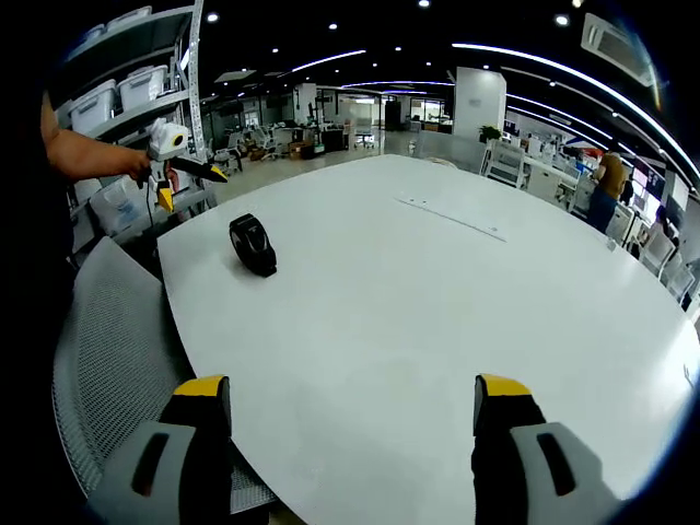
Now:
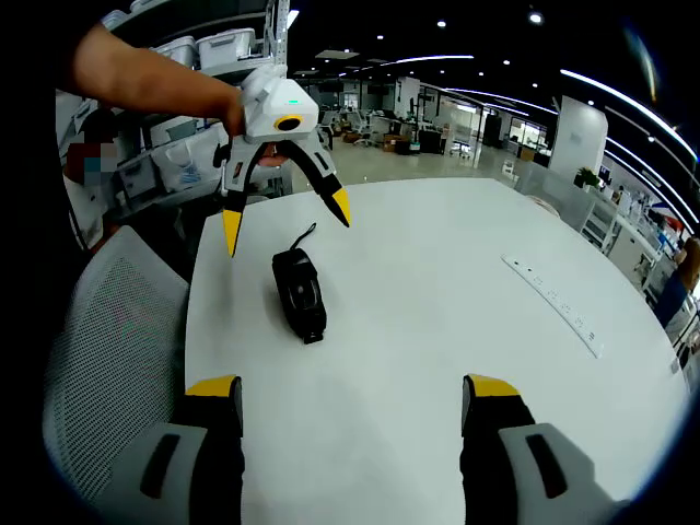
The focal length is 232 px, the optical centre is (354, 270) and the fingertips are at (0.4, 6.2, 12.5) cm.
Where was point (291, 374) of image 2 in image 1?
[257, 304]
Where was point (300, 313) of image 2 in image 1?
[258, 255]
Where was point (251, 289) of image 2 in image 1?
[213, 262]
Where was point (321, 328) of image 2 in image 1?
[273, 264]
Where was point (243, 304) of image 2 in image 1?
[211, 273]
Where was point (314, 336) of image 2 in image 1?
[270, 271]
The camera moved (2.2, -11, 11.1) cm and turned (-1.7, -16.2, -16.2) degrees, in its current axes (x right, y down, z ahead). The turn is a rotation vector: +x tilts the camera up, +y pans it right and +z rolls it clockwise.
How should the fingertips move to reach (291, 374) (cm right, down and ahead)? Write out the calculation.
Same point in image 1: (257, 304)
Lens distortion: too large to triangulate
Depth by eye ≈ 23.3 cm
Right of the camera ≈ -7.0 cm
Down from the camera ≈ 11.6 cm
From the fingertips = (right, down, depth) - fingertips = (-7.0, 11.6, 23.3) - (0.4, 6.2, 12.5) = (-7.4, 5.4, 10.8) cm
Would the fingertips close on that exact spot? no
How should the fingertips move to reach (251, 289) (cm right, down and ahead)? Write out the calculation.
Same point in image 1: (213, 262)
Lens distortion: too large to triangulate
Depth by eye ≈ 33.0 cm
Right of the camera ≈ -15.8 cm
Down from the camera ≈ 2.9 cm
From the fingertips = (right, down, depth) - fingertips = (-15.8, 2.9, 33.0) - (0.4, 6.2, 12.5) = (-16.2, -3.3, 20.5) cm
Would the fingertips close on that exact spot? no
